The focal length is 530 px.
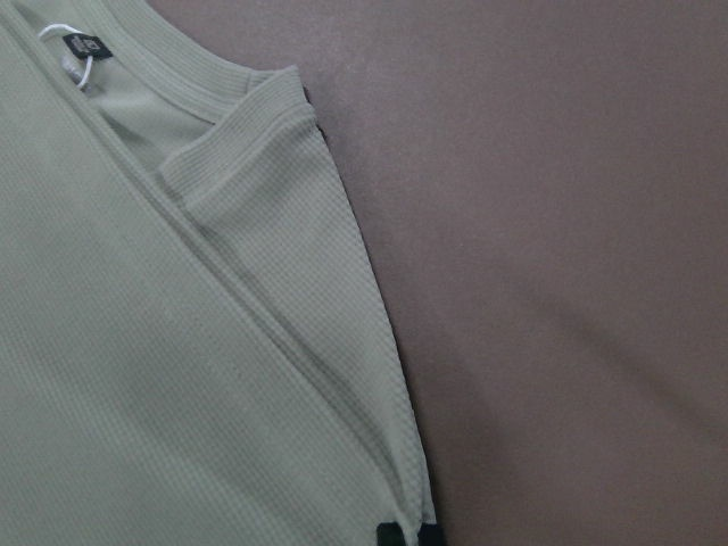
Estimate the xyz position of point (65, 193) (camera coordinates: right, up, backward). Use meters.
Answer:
(-0.122, 0.032, -0.214)

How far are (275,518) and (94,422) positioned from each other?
0.245ft

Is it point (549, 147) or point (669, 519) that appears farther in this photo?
point (549, 147)

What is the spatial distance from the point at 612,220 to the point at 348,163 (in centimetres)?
9.2

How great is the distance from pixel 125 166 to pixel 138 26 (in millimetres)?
65

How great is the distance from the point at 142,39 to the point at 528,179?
0.17 meters

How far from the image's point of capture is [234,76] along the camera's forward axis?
21.0 cm

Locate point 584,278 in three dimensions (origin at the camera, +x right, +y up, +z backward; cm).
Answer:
(7.0, -0.2, -16.8)

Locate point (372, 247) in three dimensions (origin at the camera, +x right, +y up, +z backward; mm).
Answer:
(2, 8, -183)

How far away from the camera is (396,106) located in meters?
0.19

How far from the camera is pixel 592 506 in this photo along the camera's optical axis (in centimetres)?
15.5

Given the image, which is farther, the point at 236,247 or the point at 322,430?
the point at 236,247

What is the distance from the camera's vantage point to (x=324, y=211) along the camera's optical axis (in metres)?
0.19

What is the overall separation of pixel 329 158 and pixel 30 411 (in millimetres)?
144

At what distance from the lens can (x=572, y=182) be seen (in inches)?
6.97

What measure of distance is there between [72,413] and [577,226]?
0.19 meters

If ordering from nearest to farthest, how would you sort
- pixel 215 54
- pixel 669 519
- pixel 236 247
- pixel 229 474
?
pixel 669 519
pixel 229 474
pixel 236 247
pixel 215 54

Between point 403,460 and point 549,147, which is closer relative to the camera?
point 403,460

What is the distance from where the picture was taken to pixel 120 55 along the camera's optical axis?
0.22m

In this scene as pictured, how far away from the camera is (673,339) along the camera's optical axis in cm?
16.1

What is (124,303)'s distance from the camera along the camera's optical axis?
197 mm

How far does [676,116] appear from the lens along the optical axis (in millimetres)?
176

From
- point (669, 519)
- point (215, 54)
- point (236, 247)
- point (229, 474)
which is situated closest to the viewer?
point (669, 519)
